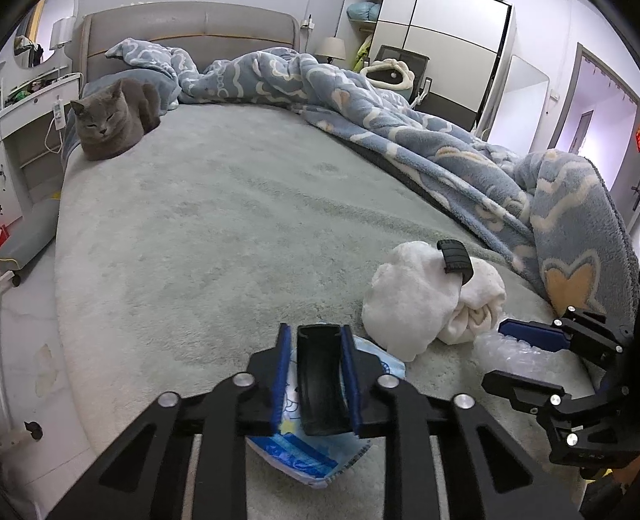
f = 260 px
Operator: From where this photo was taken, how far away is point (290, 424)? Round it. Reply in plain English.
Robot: About 9 centimeters.
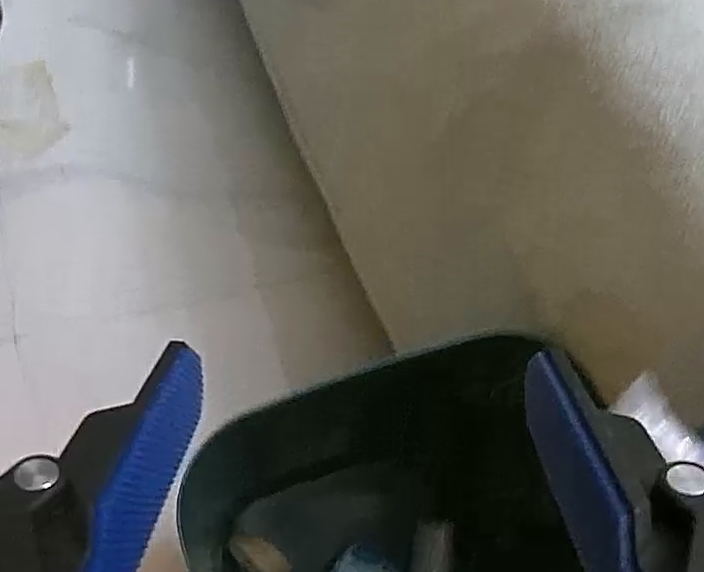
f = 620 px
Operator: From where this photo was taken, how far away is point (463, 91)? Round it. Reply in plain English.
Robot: About 35 centimeters.
